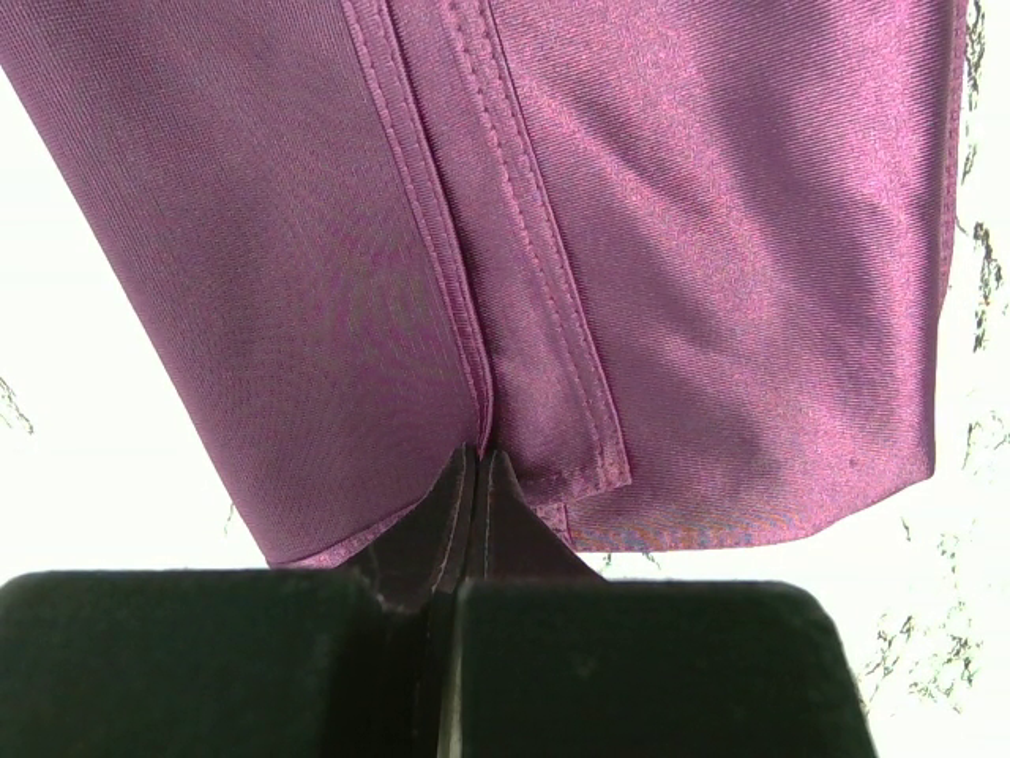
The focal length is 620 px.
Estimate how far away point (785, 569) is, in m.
0.169
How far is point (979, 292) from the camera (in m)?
0.134
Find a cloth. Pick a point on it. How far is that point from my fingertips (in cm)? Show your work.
Where the fingertips would meet: pixel (482, 464), depth ≈ 14.9 cm
Cloth: pixel (625, 243), depth ≈ 12.4 cm
Forward = object depth - fingertip depth = 12.4 - 14.9 = -2.5 cm
Right of the fingertips ≈ 3.0 cm
Down from the fingertips ≈ -4.7 cm
Distance = sqrt(forward^2 + right^2 + down^2) = sqrt((-2.5)^2 + 3.0^2 + (-4.7)^2) = 6.1 cm
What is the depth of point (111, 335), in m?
0.140
